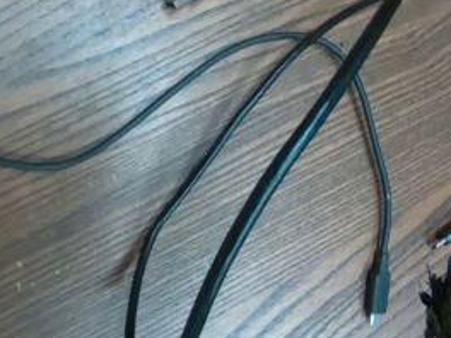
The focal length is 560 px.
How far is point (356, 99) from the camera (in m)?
0.316
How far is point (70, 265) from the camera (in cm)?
28.6
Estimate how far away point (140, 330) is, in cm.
29.2
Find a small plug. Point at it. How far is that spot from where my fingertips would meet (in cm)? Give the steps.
Where the fingertips would meet: at (172, 293), depth ≈ 9.5 cm
Small plug: at (378, 277), depth ≈ 31.1 cm
Forward = object depth - fingertip depth = 31.1 - 9.5 = 21.6 cm
Right of the fingertips ≈ 11.3 cm
Down from the fingertips ≈ 6.8 cm
Total distance = √(forward² + right² + down²) = √(21.6² + 11.3² + 6.8²) = 25.3 cm
